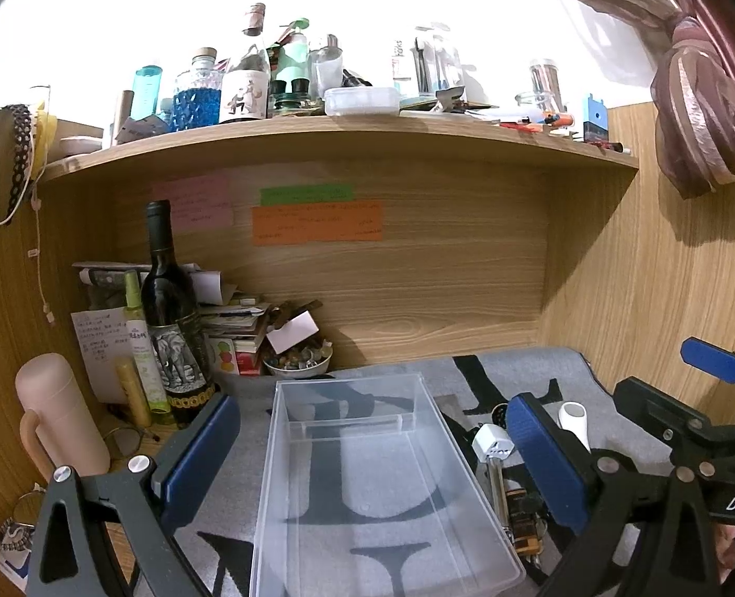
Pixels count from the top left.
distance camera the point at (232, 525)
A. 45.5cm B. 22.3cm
B.
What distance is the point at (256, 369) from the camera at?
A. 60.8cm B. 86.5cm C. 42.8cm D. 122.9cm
C.
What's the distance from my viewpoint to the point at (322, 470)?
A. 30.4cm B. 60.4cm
A.
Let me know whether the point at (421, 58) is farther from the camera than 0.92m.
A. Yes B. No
B.
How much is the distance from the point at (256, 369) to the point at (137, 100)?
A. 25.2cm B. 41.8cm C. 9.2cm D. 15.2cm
B.
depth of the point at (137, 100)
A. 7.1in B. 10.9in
B.
